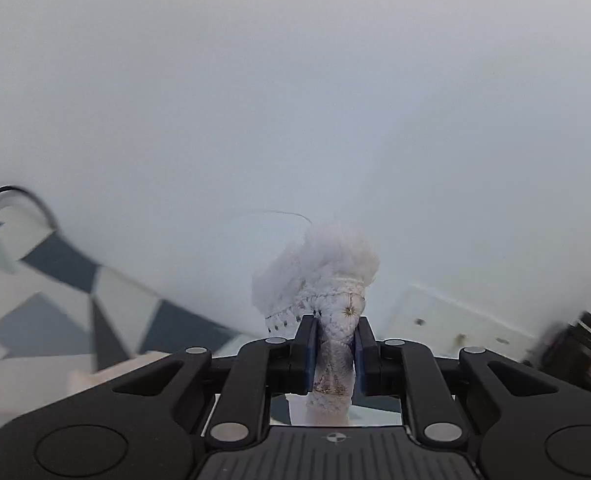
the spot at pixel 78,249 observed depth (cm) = 43
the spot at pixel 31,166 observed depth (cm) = 39
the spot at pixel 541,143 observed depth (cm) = 42
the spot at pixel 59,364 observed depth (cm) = 27
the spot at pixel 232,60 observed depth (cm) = 34
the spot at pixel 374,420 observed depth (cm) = 41
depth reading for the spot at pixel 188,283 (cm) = 45
